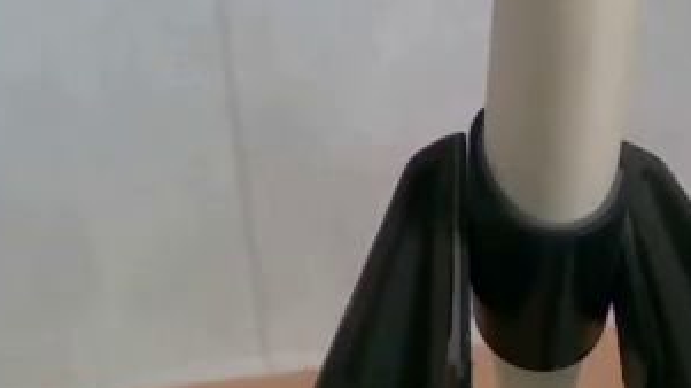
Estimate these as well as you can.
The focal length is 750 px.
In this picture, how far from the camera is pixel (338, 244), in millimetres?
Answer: 712 millimetres
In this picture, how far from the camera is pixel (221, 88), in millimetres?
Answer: 631 millimetres
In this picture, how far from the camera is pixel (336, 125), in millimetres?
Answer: 656 millimetres
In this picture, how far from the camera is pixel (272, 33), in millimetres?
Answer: 615 millimetres
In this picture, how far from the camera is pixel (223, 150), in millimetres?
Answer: 657 millimetres
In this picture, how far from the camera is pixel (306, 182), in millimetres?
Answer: 679 millimetres
